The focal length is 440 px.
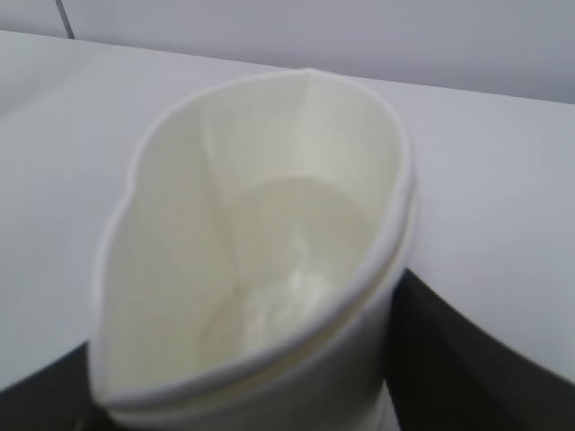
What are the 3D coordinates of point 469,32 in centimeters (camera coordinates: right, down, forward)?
(10.8, -10.0, 26.8)

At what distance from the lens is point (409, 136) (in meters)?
0.243

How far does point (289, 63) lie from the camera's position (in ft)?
1.082

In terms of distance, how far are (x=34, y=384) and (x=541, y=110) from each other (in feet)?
0.883

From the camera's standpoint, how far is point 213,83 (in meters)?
0.310

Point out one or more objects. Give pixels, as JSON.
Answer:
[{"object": "cup", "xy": [260, 233]}]

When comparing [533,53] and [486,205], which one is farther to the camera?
[533,53]

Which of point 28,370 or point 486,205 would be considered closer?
point 28,370

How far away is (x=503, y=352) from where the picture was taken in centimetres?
7.5

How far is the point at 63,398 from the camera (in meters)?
0.066

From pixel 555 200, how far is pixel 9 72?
0.386 m

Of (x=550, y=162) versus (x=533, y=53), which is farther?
(x=533, y=53)

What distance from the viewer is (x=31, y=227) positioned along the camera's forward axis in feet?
0.692

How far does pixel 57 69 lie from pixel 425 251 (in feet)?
1.032

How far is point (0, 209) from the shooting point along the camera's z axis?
22.3 cm

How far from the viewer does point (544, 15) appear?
24.6cm

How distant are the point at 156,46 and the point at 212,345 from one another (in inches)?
11.56

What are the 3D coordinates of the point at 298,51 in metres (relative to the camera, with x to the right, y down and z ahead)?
(0.007, -0.107, 0.321)
